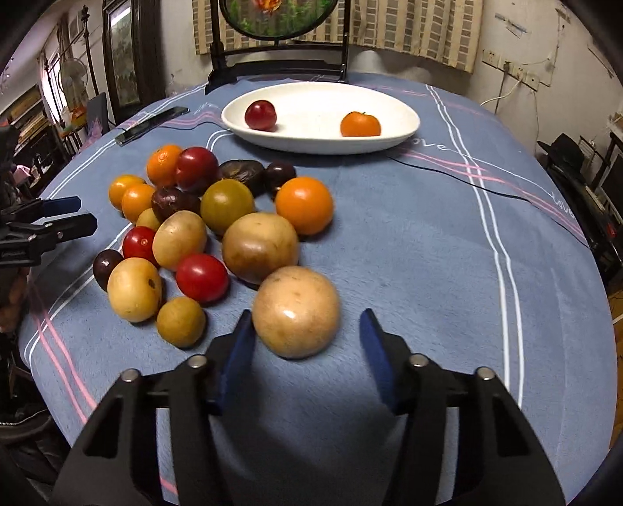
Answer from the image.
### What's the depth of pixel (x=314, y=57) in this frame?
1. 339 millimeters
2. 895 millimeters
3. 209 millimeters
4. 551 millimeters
2.

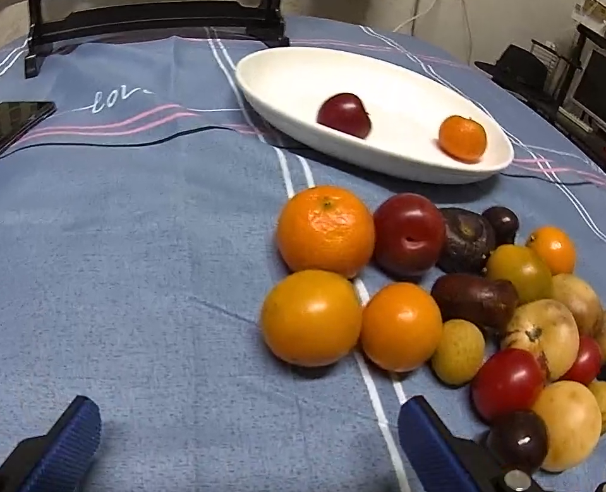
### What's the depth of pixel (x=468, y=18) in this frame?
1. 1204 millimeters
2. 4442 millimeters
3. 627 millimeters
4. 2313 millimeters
1.

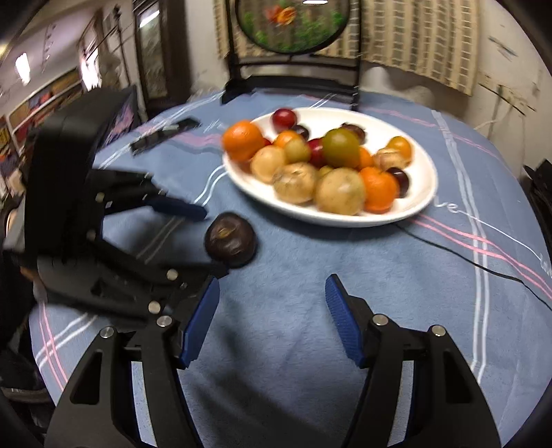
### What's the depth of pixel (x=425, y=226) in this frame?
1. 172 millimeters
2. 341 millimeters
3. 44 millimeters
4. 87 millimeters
1.

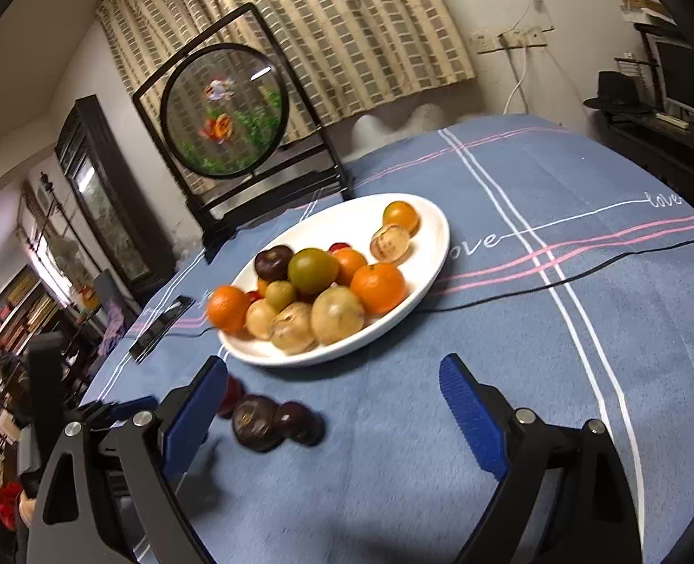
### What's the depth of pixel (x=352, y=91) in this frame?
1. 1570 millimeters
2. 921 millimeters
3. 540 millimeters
2.

